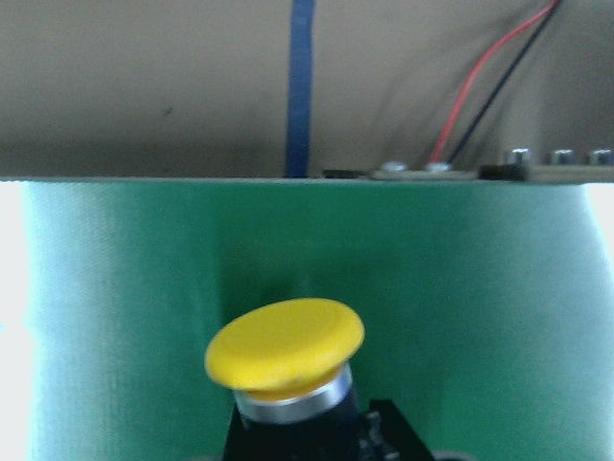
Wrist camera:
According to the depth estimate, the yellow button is 0.125 m from the camera.
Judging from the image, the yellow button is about 0.043 m long.
